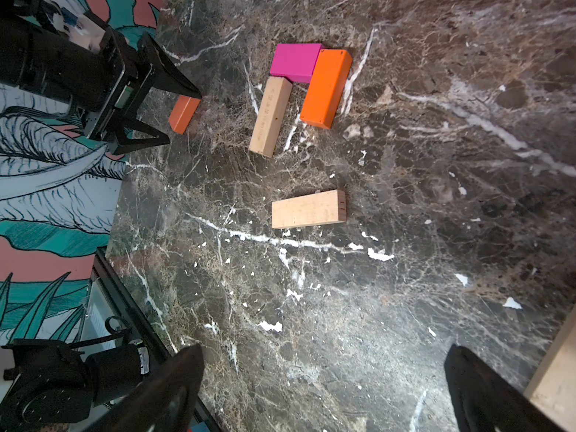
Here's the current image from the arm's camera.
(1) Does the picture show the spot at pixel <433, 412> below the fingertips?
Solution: yes
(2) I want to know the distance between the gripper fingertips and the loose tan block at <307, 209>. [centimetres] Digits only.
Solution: 14
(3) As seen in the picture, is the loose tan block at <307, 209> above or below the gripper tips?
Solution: above
